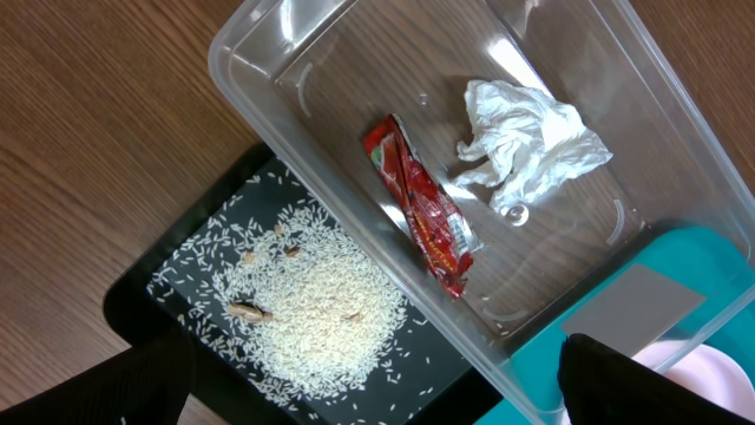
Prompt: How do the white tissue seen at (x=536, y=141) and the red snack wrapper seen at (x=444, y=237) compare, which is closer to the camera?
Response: The white tissue

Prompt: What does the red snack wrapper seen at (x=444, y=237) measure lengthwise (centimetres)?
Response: Roughly 13.0 centimetres

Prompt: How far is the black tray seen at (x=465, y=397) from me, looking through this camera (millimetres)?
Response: Roughly 331 millimetres

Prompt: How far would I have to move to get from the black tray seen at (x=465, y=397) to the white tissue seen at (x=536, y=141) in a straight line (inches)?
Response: Roughly 8.8 inches

